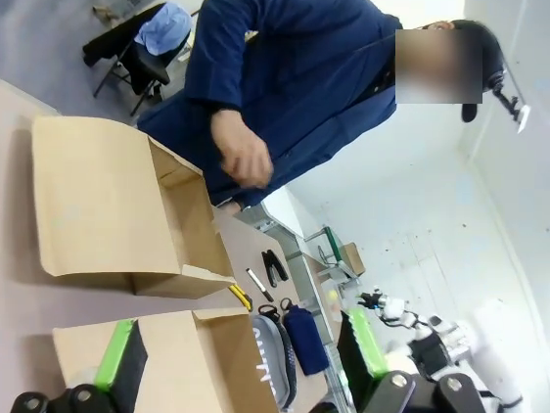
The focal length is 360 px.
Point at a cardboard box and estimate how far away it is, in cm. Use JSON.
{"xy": [124, 207], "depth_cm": 44.4}
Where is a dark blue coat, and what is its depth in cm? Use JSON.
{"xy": [322, 44], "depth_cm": 67.0}
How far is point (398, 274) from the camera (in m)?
3.236
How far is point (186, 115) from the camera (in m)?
0.795
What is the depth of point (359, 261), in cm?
262.0
